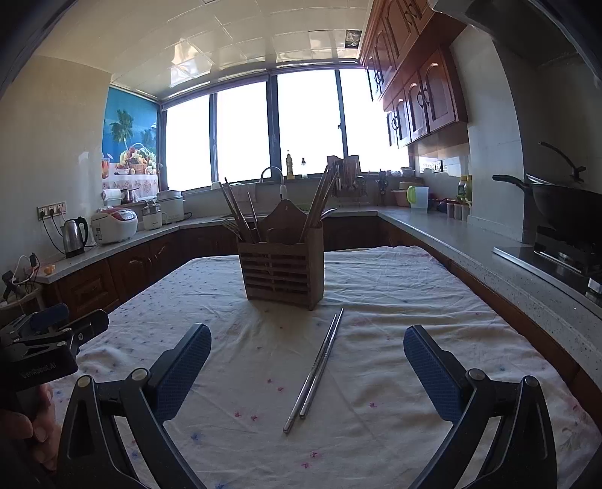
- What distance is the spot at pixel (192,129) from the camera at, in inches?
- 79.2 inches.
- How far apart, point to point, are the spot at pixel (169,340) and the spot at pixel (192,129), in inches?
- 98.9 inches.
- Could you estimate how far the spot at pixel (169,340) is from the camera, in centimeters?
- 30.1 centimeters.
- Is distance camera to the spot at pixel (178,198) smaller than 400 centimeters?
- Yes.
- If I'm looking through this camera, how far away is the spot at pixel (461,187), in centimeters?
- 106.5 centimeters.
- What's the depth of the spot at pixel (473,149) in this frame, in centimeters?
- 70.2 centimeters.
